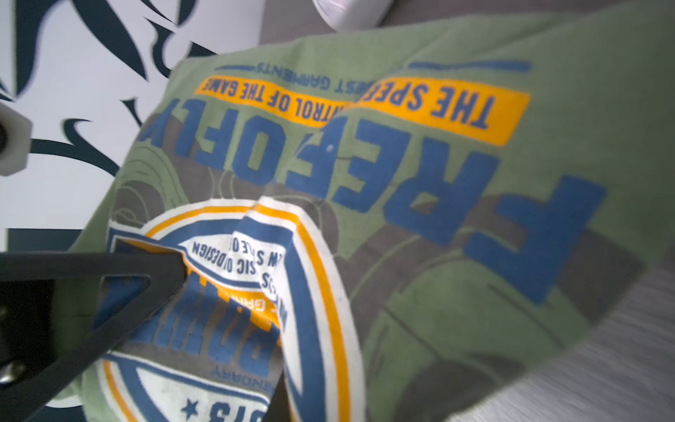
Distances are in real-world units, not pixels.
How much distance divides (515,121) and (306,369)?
0.279ft

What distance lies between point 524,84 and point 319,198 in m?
0.06

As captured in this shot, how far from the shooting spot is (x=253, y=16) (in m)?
0.43

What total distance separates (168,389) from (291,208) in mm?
103

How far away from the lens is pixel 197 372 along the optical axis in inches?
4.29

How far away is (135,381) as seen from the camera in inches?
4.40

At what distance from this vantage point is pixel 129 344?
11.5 cm

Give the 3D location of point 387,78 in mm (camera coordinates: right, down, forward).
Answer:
(21, -42, 80)

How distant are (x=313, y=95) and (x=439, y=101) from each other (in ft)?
0.17

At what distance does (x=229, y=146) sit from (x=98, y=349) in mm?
103

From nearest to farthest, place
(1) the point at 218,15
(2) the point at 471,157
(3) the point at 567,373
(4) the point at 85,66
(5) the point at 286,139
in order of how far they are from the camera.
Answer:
(2) the point at 471,157 < (5) the point at 286,139 < (3) the point at 567,373 < (4) the point at 85,66 < (1) the point at 218,15

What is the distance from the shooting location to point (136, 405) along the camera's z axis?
11.0 centimetres

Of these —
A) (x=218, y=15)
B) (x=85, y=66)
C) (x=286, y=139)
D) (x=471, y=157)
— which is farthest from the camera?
(x=218, y=15)

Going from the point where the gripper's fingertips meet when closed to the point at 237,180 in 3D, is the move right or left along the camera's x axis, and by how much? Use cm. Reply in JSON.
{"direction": "left", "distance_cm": 3.8}

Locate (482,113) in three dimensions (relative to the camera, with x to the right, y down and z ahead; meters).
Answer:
(0.042, -0.025, 0.064)

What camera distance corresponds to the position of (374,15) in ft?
0.66

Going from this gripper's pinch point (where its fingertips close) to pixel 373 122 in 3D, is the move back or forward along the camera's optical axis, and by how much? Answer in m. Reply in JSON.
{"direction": "back", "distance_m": 0.019}

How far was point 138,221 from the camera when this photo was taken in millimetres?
120

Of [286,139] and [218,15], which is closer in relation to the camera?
[286,139]

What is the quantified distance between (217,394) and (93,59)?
19.66 inches

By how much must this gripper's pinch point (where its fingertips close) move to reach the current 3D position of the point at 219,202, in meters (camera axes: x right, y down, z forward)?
(-0.048, -0.054, 0.014)

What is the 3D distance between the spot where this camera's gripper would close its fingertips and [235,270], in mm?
49

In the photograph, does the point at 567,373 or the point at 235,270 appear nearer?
the point at 235,270

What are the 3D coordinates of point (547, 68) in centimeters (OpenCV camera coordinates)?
(5.7, -3.4, 6.0)

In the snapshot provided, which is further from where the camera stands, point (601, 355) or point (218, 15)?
point (218, 15)

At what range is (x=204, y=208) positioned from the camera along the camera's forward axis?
0.363 feet

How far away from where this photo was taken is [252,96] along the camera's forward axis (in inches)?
4.20
